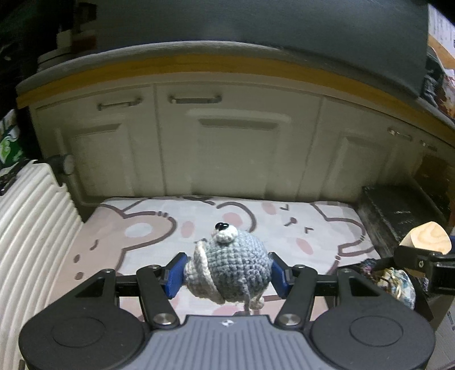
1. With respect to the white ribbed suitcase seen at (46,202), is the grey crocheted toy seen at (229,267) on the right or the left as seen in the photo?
right
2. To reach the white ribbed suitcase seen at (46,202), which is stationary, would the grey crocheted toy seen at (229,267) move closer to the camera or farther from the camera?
farther
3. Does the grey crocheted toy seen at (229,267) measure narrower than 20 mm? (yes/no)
no
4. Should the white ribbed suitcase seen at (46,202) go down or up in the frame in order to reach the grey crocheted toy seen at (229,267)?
down
